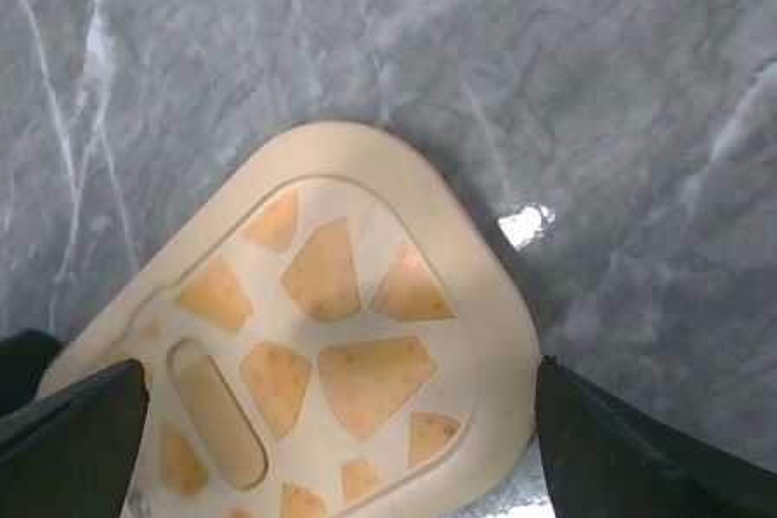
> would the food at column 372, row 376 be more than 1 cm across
Yes
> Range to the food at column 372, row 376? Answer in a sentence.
The distance from the camera to the food at column 372, row 376 is 16.9 cm.
